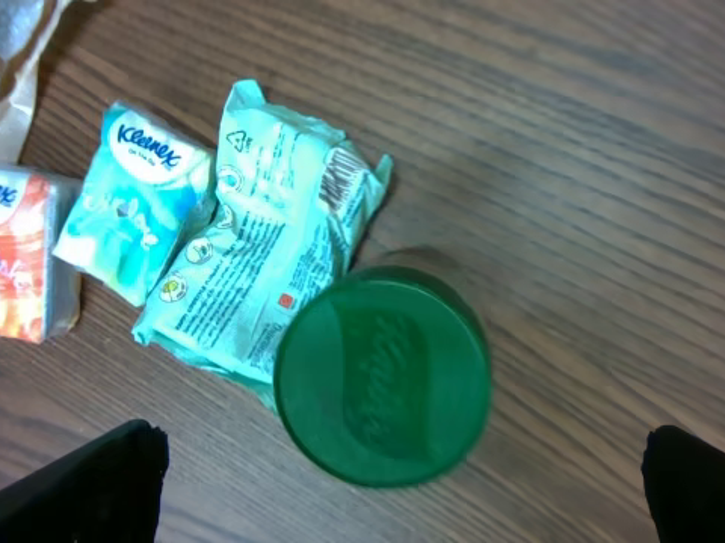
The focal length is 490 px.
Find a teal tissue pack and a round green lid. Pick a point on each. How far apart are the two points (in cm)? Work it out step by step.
Teal tissue pack: at (144, 204), depth ≈ 20.3 cm
Round green lid: at (382, 382), depth ≈ 14.4 cm
Offset across the image ≈ 11.9 cm
Depth offset = 20.3 − 14.4 = 5.9 cm
Total distance = √(offset across the image² + depth offset²) = √(11.9² + 5.9²) = 13.3 cm
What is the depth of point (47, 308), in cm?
22.1
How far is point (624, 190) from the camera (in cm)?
21.2
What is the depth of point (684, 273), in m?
0.213
